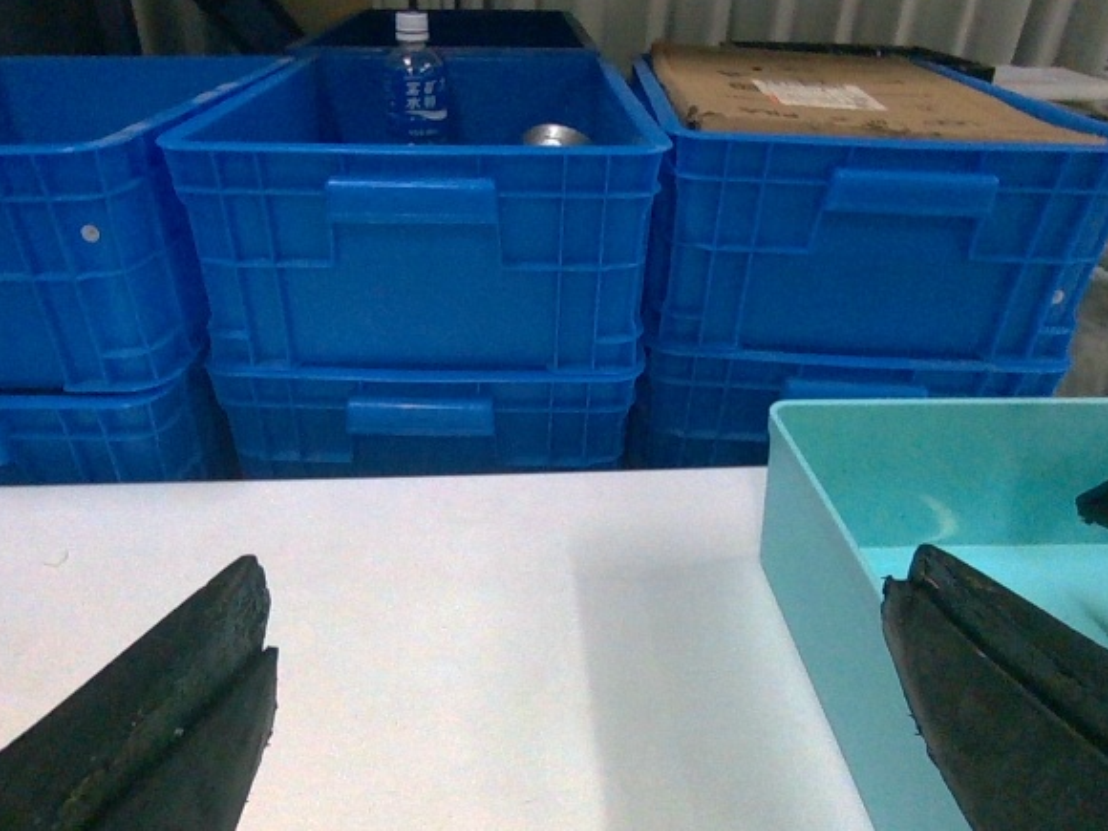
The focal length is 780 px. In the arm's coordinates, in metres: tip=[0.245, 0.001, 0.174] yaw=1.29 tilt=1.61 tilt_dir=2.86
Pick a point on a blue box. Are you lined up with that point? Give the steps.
Blue box: at (809, 526)
Spot straight below the gripper: below the image
Offset right in the image ≈ 0.126 m
Offset up in the image ≈ 0.209 m
Image right, in the arm's axes = (cos(yaw), sin(yaw)) = (cos(1.29), sin(1.29)) = (0.277, 0.961)
Image up, in the arm's axes = (-sin(yaw), cos(yaw)) = (-0.961, 0.277)
Move = offset right × image right + offset up × image up = 0.126 × (0.277, 0.961) + 0.209 × (-0.961, 0.277) = (-0.166, 0.179) m
Goal = tip + move = (0.245, 0.001) + (-0.166, 0.179) = (0.079, 0.180) m
Distance to move = √((-0.166)² + 0.179²) = 0.244 m
Lined up (within 0.02 m)? 0.244 ≥ 0.02, so no
